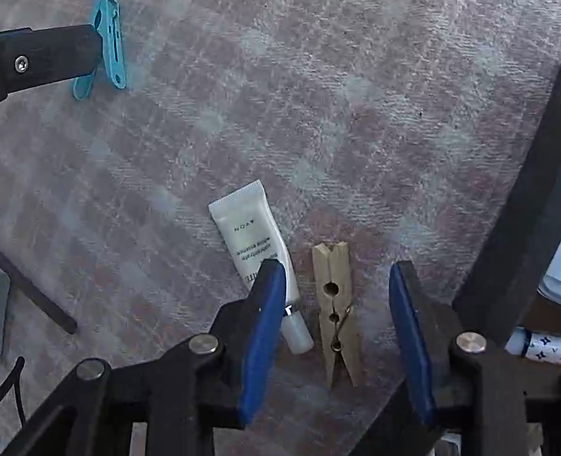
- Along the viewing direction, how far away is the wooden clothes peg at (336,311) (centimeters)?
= 13.6
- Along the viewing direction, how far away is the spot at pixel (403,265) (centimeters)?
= 11.0
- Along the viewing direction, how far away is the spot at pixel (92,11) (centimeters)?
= 15.7
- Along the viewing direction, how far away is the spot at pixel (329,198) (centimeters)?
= 14.4
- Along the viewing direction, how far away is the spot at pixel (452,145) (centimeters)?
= 13.2
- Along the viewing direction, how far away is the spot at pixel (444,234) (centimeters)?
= 13.5
